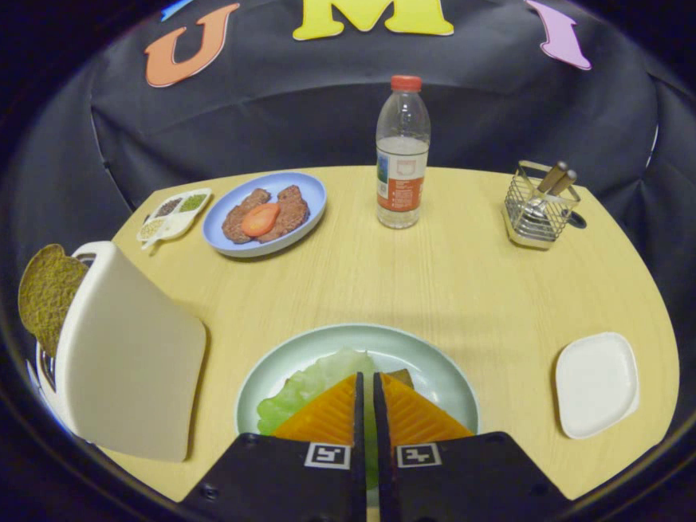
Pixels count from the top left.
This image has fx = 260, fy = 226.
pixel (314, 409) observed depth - 10 centimetres.
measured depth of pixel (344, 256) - 33 centimetres.
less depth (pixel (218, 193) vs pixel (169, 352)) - Pixel (169, 352).
